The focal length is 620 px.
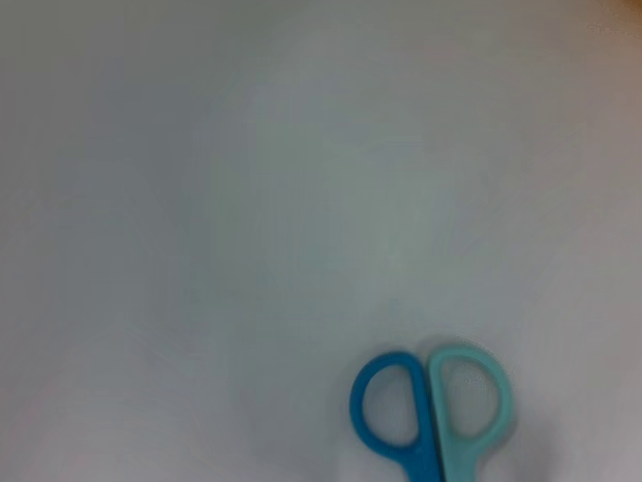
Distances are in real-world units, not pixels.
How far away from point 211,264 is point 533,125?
125 mm

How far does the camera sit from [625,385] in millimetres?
208

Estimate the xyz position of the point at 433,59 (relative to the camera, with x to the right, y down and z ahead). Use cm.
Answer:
(4.1, -6.6, 23.0)

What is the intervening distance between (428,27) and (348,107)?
42 millimetres

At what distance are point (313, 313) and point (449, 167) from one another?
7.1 cm

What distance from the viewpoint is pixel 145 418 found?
0.718ft

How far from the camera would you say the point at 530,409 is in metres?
0.209

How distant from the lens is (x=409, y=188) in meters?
0.223

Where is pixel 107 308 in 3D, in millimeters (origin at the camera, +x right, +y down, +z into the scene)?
(-76, 24, 226)

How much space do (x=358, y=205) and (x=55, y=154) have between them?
4.50 inches

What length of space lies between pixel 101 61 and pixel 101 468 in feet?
0.484

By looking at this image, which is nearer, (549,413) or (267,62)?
(549,413)

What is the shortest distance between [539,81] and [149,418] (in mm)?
182

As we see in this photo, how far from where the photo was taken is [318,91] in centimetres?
23.1

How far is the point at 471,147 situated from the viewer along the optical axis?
224 millimetres

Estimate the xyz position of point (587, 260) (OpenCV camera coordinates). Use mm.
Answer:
(91, 7, 215)

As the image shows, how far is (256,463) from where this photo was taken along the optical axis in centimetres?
21.4

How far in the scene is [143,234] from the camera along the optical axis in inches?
9.00

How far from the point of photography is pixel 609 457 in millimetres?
205
